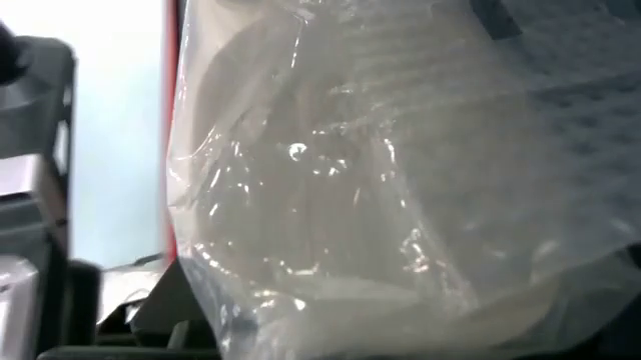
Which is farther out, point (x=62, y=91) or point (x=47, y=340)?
point (x=62, y=91)
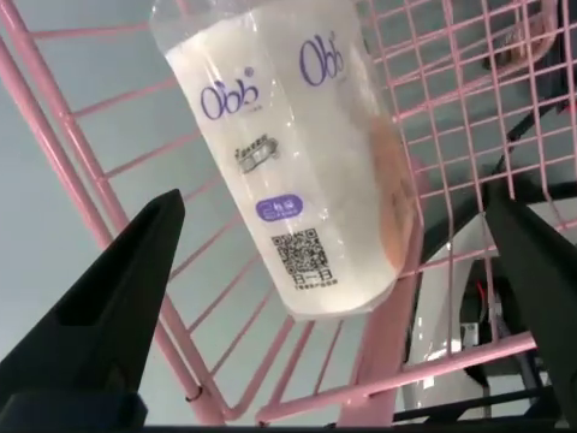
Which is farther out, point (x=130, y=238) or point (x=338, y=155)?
point (x=338, y=155)
